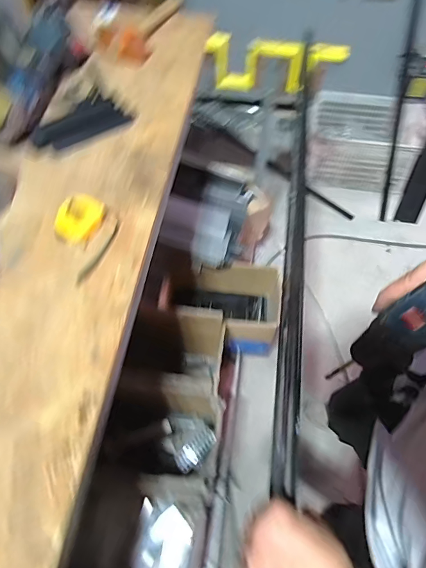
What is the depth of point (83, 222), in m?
0.611
